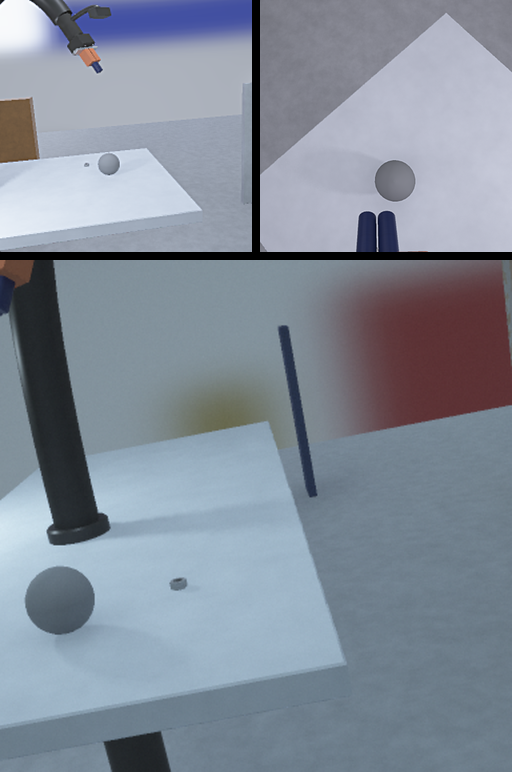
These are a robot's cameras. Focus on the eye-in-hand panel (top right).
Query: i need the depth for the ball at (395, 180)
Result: approximately 38 cm
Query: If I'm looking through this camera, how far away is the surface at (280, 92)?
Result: approximately 125 cm
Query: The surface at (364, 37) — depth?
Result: approximately 128 cm
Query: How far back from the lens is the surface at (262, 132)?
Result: approximately 122 cm
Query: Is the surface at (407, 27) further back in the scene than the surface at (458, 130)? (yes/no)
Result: yes
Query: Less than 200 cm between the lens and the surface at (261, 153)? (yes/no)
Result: yes
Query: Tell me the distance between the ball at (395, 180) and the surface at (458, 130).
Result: approximately 16 cm
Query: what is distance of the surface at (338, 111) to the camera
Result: approximately 47 cm
